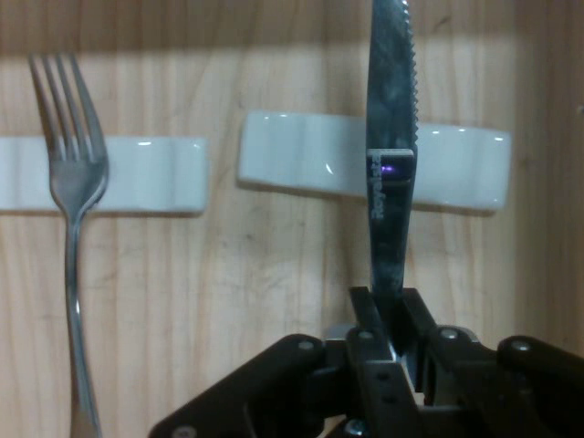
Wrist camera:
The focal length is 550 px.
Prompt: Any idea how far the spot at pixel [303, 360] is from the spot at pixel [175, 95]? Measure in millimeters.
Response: 176 mm.

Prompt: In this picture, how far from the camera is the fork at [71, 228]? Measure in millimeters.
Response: 268 mm.

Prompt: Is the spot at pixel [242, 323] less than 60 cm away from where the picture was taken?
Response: Yes.

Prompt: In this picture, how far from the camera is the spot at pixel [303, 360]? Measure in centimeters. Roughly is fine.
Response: 13 cm.

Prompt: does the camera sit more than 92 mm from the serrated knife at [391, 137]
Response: Yes.

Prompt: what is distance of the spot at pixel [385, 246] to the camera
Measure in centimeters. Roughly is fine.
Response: 17 cm.

